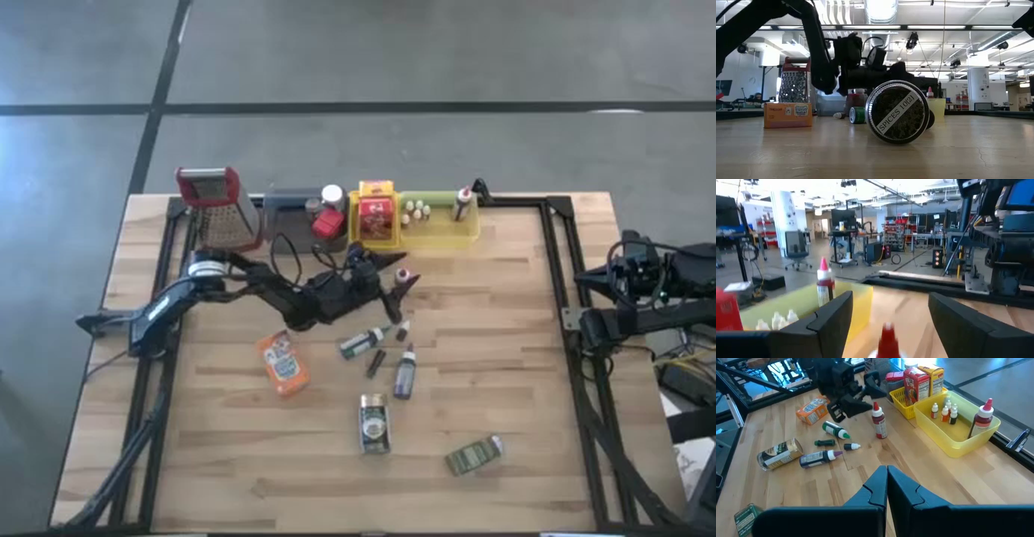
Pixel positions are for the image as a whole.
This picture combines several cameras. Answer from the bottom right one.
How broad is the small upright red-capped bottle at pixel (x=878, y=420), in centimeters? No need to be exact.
3
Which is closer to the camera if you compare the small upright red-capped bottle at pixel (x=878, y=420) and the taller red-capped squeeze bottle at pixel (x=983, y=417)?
taller red-capped squeeze bottle
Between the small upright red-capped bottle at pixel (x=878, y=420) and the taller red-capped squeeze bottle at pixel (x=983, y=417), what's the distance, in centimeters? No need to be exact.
24
